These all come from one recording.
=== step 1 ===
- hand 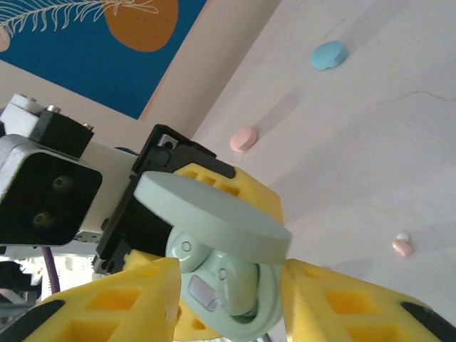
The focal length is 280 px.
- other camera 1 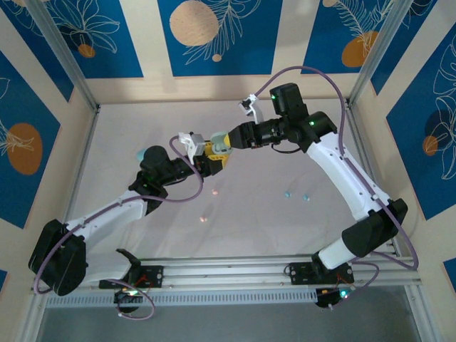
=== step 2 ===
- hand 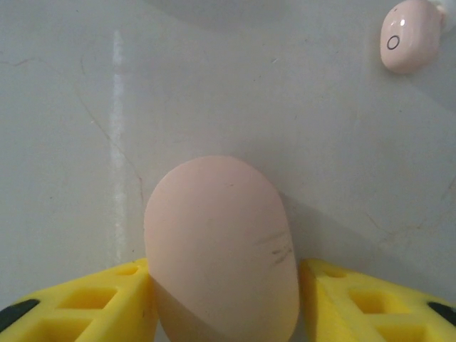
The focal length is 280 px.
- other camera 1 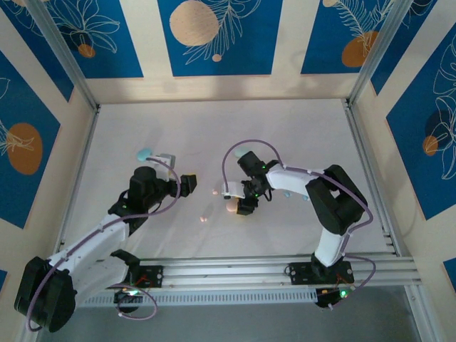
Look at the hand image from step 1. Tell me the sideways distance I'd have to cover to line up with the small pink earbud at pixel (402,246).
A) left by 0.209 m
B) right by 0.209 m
B
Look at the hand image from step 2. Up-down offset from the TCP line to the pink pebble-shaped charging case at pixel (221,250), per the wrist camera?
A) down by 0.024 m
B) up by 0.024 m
B
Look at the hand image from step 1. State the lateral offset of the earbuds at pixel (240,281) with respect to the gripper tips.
Right by 0.003 m.
